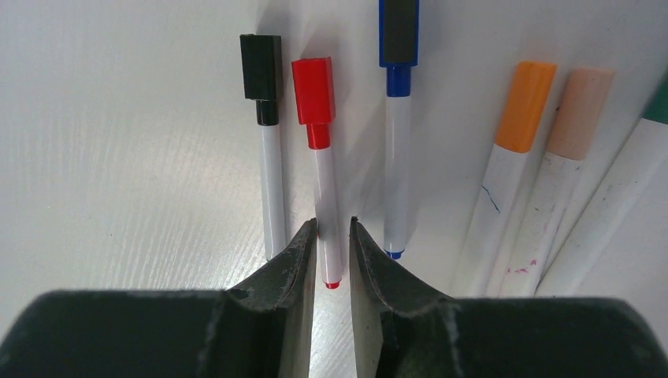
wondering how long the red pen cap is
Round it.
0.03 meters
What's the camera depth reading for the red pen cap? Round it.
0.12 meters
